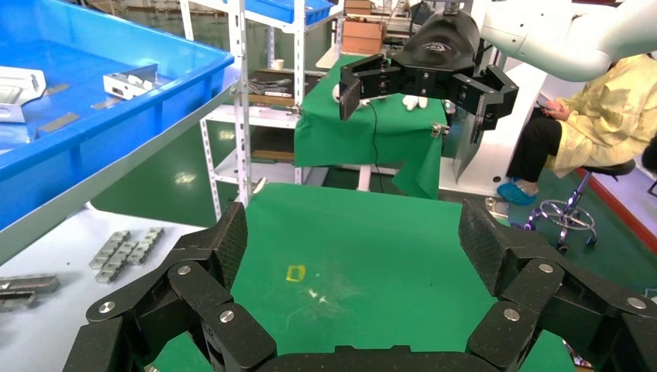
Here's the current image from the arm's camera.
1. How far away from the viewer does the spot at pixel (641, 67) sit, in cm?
The depth is 141.1 cm.
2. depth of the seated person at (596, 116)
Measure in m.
Approximately 1.562 m.
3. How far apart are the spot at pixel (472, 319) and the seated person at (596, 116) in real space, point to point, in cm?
The distance is about 159.3 cm.
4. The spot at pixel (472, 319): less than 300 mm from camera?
nope
